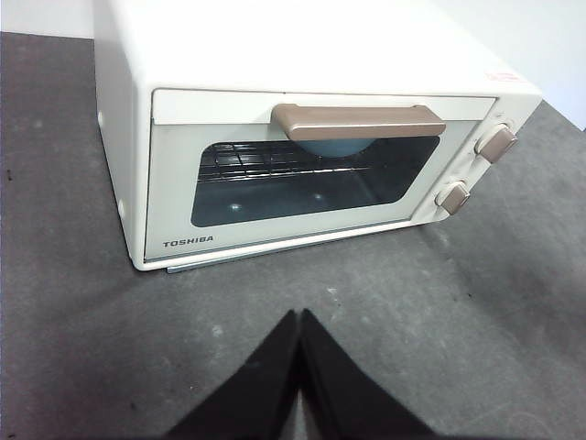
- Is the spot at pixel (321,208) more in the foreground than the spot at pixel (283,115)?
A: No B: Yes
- A: No
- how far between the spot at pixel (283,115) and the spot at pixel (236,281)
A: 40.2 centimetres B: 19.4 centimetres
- B: 19.4 centimetres
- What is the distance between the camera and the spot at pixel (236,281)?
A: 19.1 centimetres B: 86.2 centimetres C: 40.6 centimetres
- C: 40.6 centimetres
